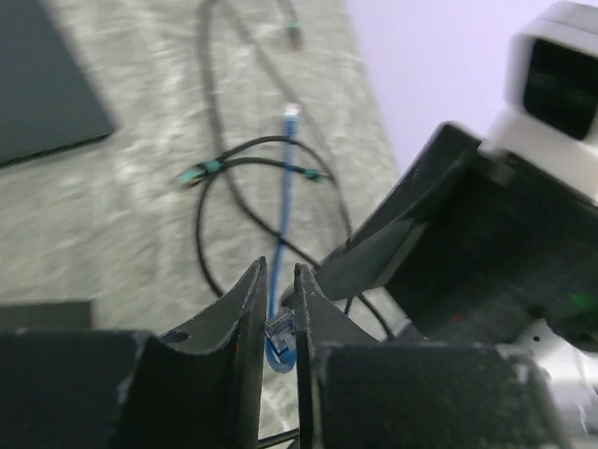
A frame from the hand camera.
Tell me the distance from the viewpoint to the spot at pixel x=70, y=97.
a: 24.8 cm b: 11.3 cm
a: 24.8 cm
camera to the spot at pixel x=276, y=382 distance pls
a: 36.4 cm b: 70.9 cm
a: 36.4 cm
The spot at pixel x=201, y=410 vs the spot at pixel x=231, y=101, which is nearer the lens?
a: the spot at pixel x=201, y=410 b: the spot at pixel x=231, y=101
a: the spot at pixel x=201, y=410
